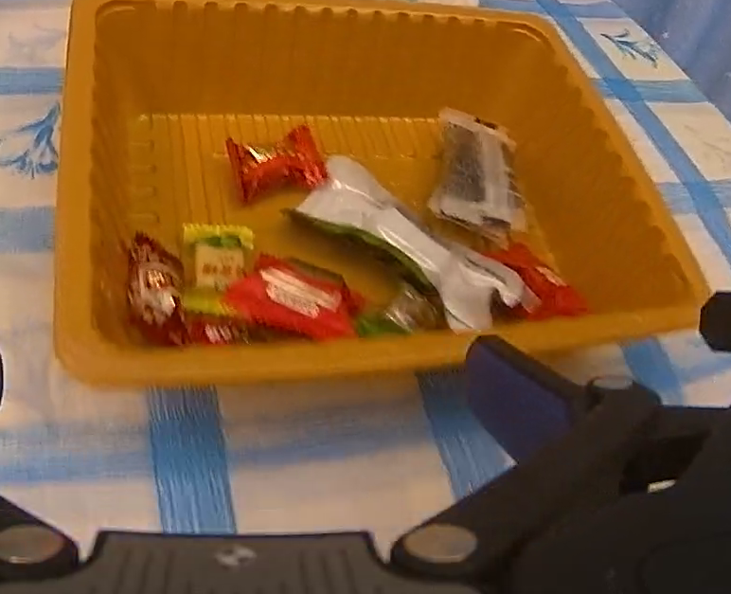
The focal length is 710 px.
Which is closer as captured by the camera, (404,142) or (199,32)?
(199,32)

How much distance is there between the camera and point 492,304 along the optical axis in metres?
0.318

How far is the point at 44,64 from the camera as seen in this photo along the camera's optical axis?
1.190ft

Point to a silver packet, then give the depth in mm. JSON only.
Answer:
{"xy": [406, 249], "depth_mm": 311}

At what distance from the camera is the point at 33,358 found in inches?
10.34

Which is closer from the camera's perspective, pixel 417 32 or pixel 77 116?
pixel 77 116

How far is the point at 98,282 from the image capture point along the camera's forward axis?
229 mm

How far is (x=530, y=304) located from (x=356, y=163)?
0.358ft

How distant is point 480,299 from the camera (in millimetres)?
303

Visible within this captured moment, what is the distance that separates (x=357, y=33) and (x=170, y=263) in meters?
0.163

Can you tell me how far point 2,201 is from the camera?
0.982 feet

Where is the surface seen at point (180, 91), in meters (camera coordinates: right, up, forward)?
(-0.096, 0.107, 0.348)

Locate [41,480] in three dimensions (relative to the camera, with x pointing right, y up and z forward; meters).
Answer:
(-0.115, -0.072, 0.236)

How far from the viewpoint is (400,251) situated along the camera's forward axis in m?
0.312

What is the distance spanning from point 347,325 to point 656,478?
0.180 meters

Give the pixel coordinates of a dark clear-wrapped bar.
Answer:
(477, 178)

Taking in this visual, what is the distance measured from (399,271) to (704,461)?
0.250 meters

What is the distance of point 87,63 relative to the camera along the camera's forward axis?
0.895 feet

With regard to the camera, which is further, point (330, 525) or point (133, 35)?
point (133, 35)

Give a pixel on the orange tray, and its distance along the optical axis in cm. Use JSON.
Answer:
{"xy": [615, 159], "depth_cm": 34.0}
